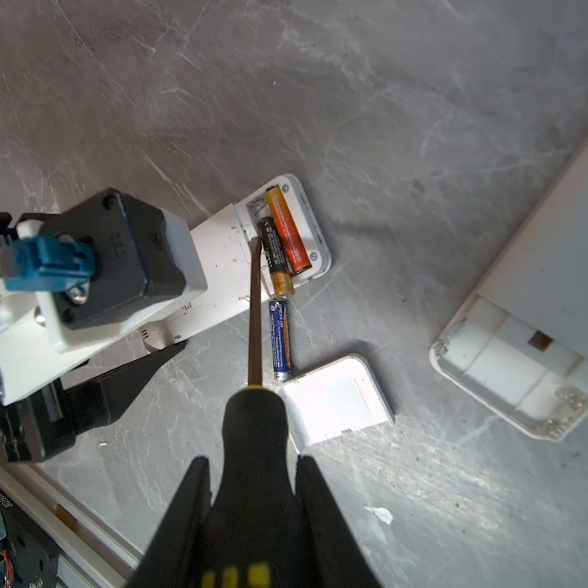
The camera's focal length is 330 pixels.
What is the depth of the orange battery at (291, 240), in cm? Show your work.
Actual size: about 4.5 cm
Endpoints: (274, 188), (301, 271)
Size in the image = sqrt((301 - 274)^2 + (271 - 188)^2) = 87 px
Distance from the camera = focal length * actual size / size in the image = 330 * 4.5 / 87 = 17.1 cm
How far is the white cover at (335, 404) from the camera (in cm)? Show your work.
Actual size: about 3.6 cm
Endpoints: (321, 366), (345, 432)
Size in the image = sqrt((345 - 321)^2 + (432 - 366)^2) = 70 px
Distance from the camera = focal length * actual size / size in the image = 330 * 3.6 / 70 = 17.0 cm
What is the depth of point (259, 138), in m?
0.195
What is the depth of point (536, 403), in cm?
13.7
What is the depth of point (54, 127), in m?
0.284
